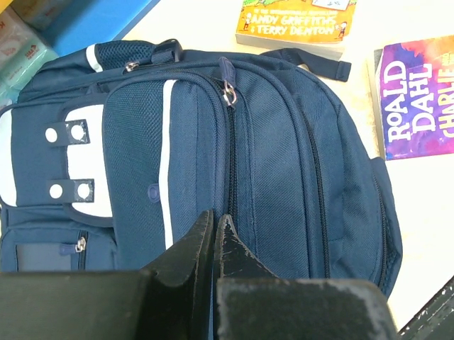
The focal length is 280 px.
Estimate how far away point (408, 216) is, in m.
0.318
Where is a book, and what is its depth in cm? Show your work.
Location: (314, 26)
Endpoints: (241, 12), (349, 30)
Size in pixels = √((349 − 241)² + (30 − 12)²) = 109 px
Physical size ≈ 12.3 cm
Depth = focal length × physical size / size in pixels = 280 × 12.3 / 109 = 31.6 cm
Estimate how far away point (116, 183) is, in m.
0.199
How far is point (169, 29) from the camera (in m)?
0.357
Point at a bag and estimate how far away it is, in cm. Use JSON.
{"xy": [117, 151], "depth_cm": 19.5}
